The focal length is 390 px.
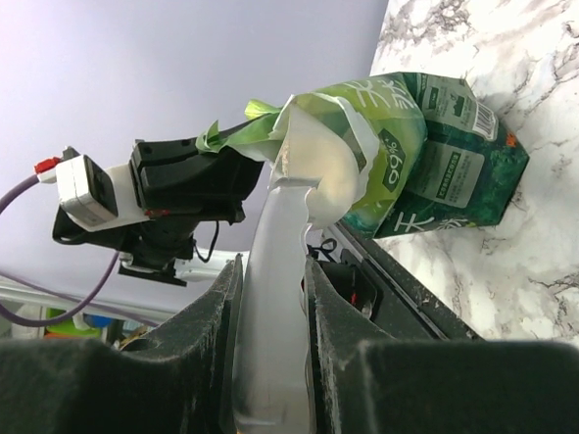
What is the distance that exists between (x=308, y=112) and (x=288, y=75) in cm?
61.9

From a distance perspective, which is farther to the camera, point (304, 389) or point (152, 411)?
point (304, 389)

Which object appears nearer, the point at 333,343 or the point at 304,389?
the point at 333,343

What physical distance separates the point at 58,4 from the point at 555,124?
844 millimetres

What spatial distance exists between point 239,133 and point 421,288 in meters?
0.260

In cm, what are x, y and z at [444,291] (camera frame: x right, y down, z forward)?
(15.0, 7.2, 37.0)

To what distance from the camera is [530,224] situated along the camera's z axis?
278mm

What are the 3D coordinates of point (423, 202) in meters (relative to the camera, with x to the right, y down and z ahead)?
(0.112, -0.012, 0.320)

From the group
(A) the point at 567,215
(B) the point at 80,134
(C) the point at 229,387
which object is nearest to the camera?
(C) the point at 229,387

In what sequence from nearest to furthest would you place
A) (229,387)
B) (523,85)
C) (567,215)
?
(229,387) → (567,215) → (523,85)

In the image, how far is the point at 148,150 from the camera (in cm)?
32.7

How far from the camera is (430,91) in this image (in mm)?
304

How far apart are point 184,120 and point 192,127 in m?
0.021

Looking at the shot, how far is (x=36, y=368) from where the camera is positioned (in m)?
0.033

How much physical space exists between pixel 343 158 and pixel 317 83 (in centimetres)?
66.2

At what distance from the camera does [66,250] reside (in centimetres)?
82.0

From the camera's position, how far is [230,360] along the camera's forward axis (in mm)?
99

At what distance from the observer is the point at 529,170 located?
289 mm

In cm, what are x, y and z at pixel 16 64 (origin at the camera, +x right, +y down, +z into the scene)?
(-52.6, -29.4, 73.6)

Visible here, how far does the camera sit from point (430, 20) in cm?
53.0

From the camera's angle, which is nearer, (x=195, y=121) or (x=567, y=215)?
(x=567, y=215)

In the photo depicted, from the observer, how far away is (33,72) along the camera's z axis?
742mm

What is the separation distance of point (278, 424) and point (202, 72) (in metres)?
0.783
